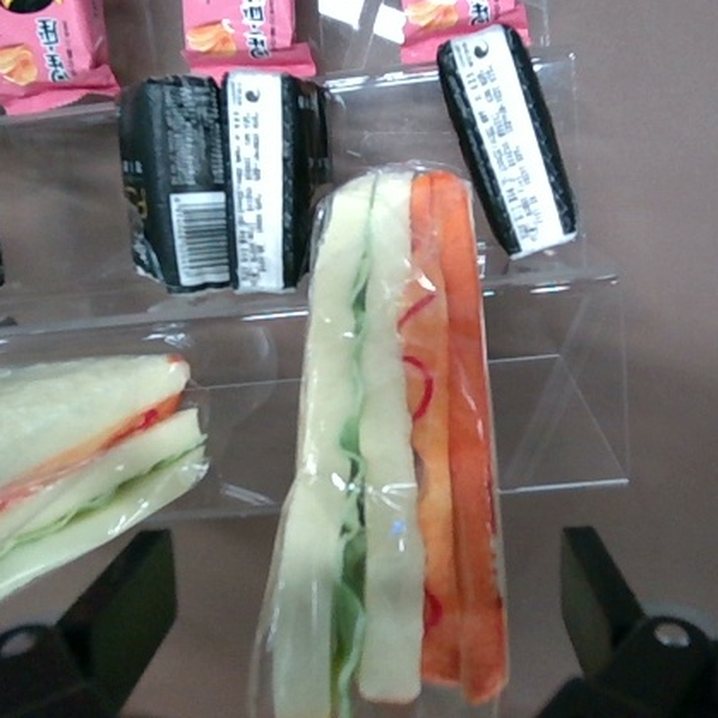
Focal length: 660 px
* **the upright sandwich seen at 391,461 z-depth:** 6 inches
